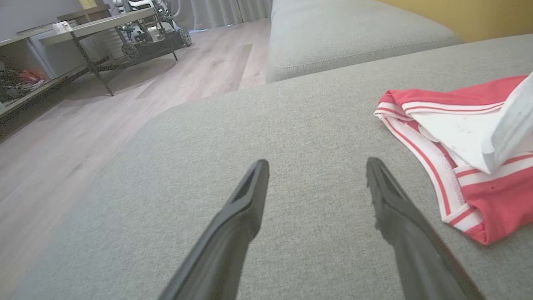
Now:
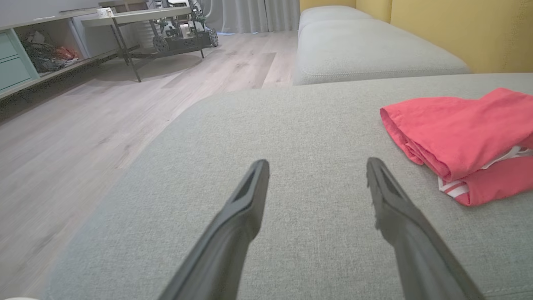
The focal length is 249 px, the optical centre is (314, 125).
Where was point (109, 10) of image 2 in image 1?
[65, 24]
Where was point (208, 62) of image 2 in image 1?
[182, 63]
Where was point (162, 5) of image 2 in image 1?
[124, 10]
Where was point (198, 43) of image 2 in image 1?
[169, 45]
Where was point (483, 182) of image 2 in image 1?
[502, 207]
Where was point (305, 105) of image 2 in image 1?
[268, 111]
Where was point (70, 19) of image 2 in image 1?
[27, 39]
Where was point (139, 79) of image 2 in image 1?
[111, 93]
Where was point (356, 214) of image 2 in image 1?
[331, 277]
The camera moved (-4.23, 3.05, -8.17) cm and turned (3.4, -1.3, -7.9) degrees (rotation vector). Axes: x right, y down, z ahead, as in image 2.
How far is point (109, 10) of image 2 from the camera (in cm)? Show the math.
Match in image 1: (65, 24)
Lens distortion: too large to triangulate
Depth ≈ 166.0 cm
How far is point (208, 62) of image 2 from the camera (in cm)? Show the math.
Match in image 1: (182, 63)
Lens distortion: small
With the camera's turn undone = (182, 63) rotated by (-3.4, 1.3, 7.9) degrees = (199, 62)
Shift in x = 199 − 208 = -9 px, too small to triangulate
Depth ≈ 226.1 cm
